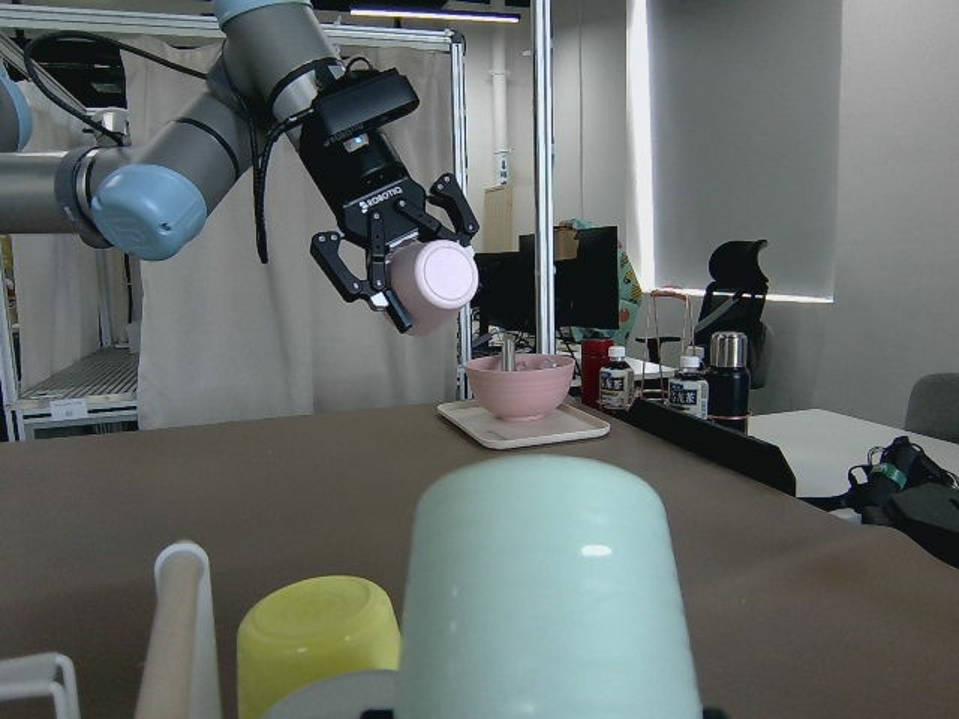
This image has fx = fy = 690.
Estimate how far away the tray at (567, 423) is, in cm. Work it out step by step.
Real span ≈ 25.4 cm
Edges: (453, 423), (609, 430)
Span in the image = √((609 - 453)² + (430 - 423)²) = 156 px
Distance = focal length · real span / span in the image = 690 · 25.4 / 156 = 112.3 cm
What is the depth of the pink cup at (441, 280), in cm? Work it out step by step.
Real span ≈ 6.8 cm
Edges: (398, 296), (476, 268)
Span in the image = √((476 - 398)² + (296 - 268)²) = 83 px
Distance = focal length · real span / span in the image = 690 · 6.8 / 83 = 56.5 cm
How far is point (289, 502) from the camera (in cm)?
83.1
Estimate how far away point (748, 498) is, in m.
0.804
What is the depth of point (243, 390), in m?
1.848
